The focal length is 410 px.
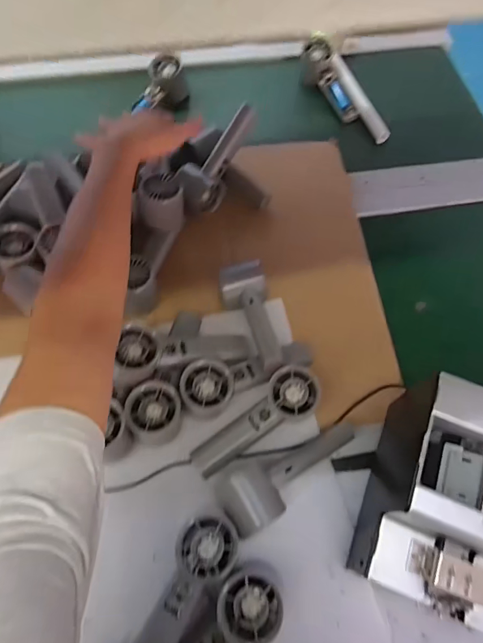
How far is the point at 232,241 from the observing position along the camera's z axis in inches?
23.61

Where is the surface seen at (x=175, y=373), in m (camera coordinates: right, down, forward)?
(-0.076, 0.059, 0.474)

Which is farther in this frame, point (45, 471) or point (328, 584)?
point (328, 584)

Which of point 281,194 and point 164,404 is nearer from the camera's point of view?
point 164,404

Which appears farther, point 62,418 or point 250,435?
point 250,435

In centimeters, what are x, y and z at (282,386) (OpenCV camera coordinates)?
(4.6, 7.2, 46.3)

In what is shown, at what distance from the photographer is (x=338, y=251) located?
0.575m

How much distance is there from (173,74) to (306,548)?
722 mm

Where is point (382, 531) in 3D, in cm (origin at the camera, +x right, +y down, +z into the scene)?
(12.6, 18.9, 37.0)

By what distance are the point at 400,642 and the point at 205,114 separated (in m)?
0.824

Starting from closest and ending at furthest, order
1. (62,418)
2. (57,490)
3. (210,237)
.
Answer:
(57,490), (62,418), (210,237)

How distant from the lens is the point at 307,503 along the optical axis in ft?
1.466

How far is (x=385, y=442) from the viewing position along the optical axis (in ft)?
1.547

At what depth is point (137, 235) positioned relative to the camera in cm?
56.5

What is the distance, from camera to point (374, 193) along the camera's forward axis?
63.8cm

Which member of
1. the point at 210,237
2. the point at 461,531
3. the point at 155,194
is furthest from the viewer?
the point at 210,237

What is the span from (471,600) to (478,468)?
0.336 ft

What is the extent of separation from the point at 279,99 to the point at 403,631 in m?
0.810

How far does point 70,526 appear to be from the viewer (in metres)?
0.240

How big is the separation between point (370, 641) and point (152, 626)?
203mm

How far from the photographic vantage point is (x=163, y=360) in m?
0.455

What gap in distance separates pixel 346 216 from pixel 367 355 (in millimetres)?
204

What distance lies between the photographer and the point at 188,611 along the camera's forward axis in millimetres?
373
